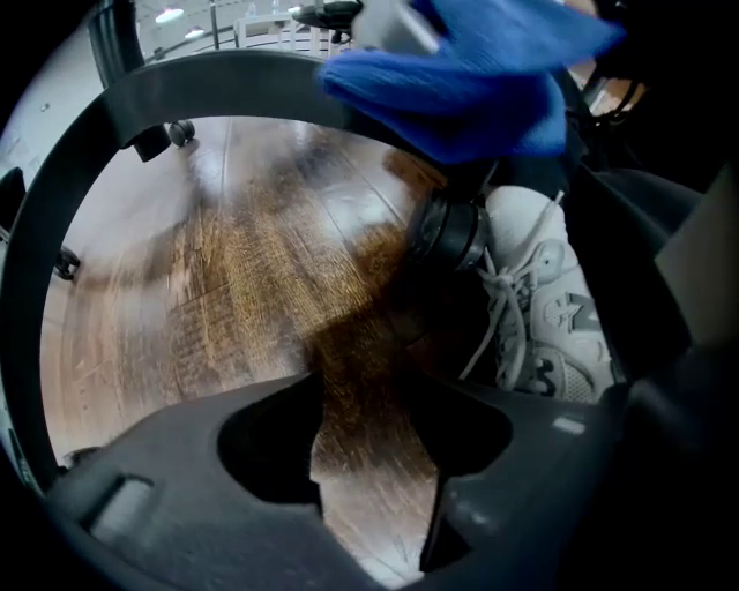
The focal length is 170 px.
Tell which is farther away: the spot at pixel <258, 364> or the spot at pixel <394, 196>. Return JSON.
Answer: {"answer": "spot at pixel <394, 196>"}
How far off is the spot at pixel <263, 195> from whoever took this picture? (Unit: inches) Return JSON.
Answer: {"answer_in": 6.1}
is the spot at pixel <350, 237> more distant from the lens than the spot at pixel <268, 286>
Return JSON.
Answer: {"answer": true}
